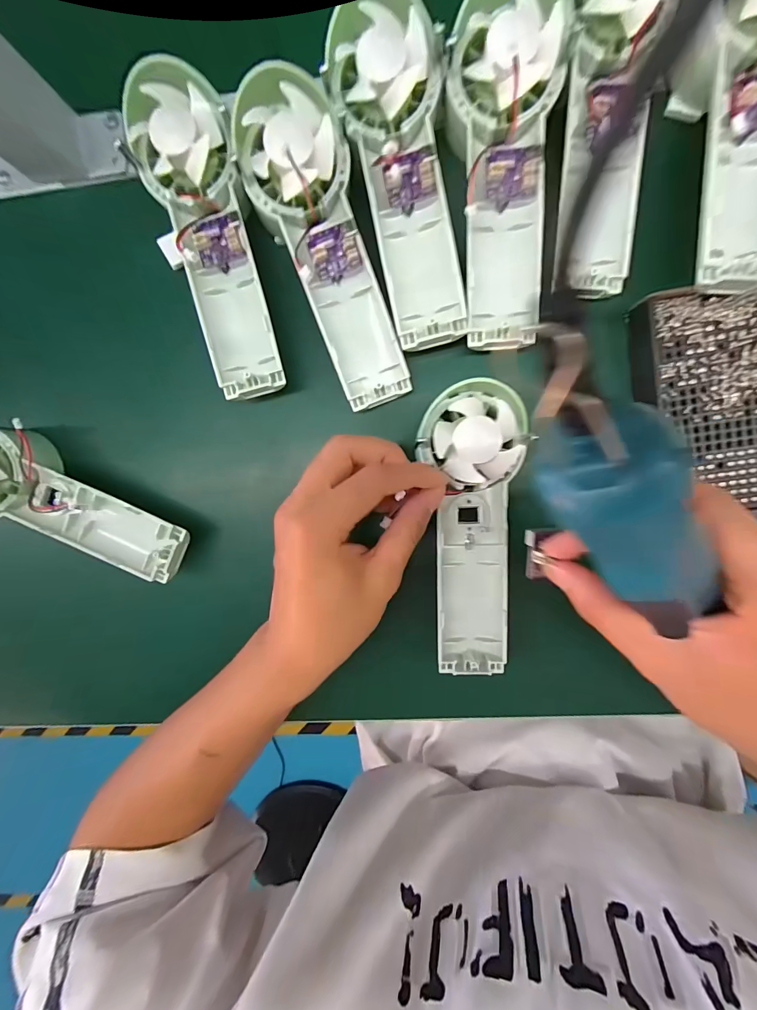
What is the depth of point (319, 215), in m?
0.22
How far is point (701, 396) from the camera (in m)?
0.23
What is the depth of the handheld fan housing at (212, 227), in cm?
23.8
